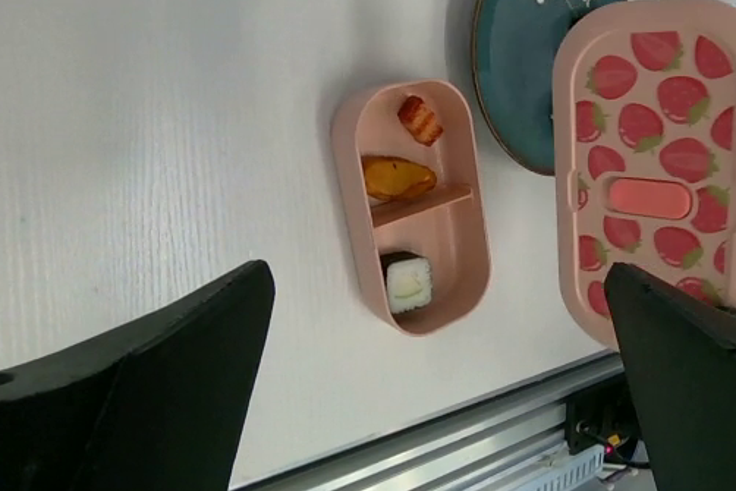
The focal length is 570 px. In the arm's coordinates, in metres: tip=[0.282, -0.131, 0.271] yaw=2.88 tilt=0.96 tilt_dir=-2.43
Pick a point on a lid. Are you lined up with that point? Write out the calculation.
Lid: pixel (661, 159)
Where the gripper would land if lowered vertically: (180, 187)
Offset right in the picture ≈ 0.159 m
Offset up in the picture ≈ 0.025 m
Picture right, in the arm's axes = (cos(yaw), sin(yaw)) = (cos(2.88), sin(2.88)) = (-0.966, 0.259)
Picture up, in the arm's axes = (-sin(yaw), cos(yaw)) = (-0.259, -0.966)
Move = offset right · picture right + offset up · picture up = 0.159 · (-0.966, 0.259) + 0.025 · (-0.259, -0.966) = (-0.160, 0.017) m
New position = tip + move = (0.282, -0.131) + (-0.160, 0.017) = (0.122, -0.114) m
Distance to move = √((-0.160)² + 0.017²) = 0.161 m
Lined up (within 0.02 m)? 0.161 ≥ 0.02, so no
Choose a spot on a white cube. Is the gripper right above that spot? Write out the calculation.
White cube: pixel (408, 283)
Where the gripper would land if lowered vertically: (180, 187)
Offset right in the picture ≈ 0.153 m
Offset up in the picture ≈ -0.079 m
Picture right, in the arm's axes = (cos(yaw), sin(yaw)) = (cos(2.88), sin(2.88)) = (-0.966, 0.259)
Picture up, in the arm's axes = (-sin(yaw), cos(yaw)) = (-0.259, -0.966)
Move = offset right · picture right + offset up · picture up = 0.153 · (-0.966, 0.259) + (-0.079) · (-0.259, -0.966) = (-0.127, 0.116) m
New position = tip + move = (0.282, -0.131) + (-0.127, 0.116) = (0.155, -0.015) m
Distance to move = √((-0.127)² + 0.116²) = 0.172 m
Lined up (within 0.02 m)? 0.172 ≥ 0.02, so no
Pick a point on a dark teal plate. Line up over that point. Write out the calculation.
Dark teal plate: pixel (530, 49)
Where the gripper would land if lowered vertically: (180, 187)
Offset right in the picture ≈ 0.292 m
Offset up in the picture ≈ 0.110 m
Picture right, in the arm's axes = (cos(yaw), sin(yaw)) = (cos(2.88), sin(2.88)) = (-0.966, 0.259)
Picture up, in the arm's axes = (-sin(yaw), cos(yaw)) = (-0.259, -0.966)
Move = offset right · picture right + offset up · picture up = 0.292 · (-0.966, 0.259) + 0.110 · (-0.259, -0.966) = (-0.311, -0.031) m
New position = tip + move = (0.282, -0.131) + (-0.311, -0.031) = (-0.029, -0.162) m
Distance to move = √((-0.311)² + (-0.031)²) = 0.313 m
Lined up before the move (within 0.02 m)? 0.313 ≥ 0.02, so no
